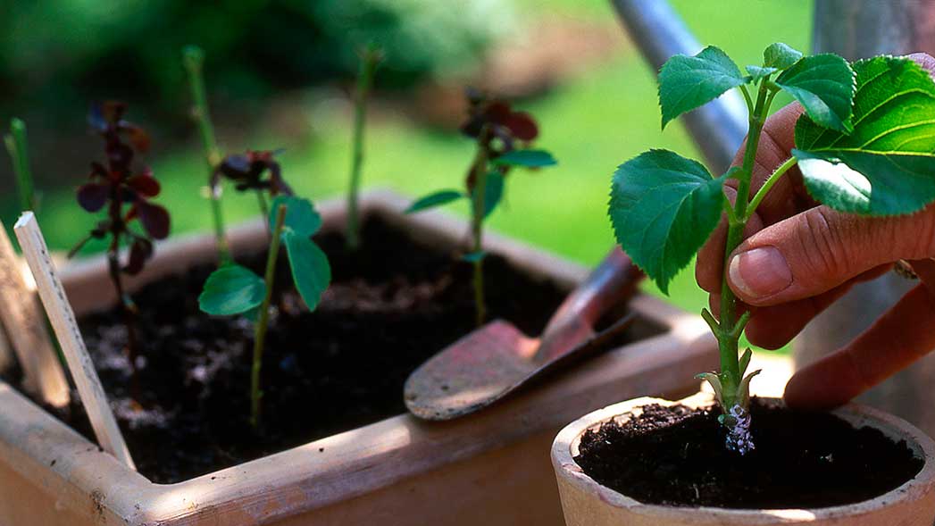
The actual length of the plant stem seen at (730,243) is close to 11.4 centimeters.
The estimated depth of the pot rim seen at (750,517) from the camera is 63.2 centimeters.
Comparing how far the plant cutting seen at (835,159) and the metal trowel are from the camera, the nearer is the plant cutting.
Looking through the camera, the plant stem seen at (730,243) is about 67.7 centimeters away.
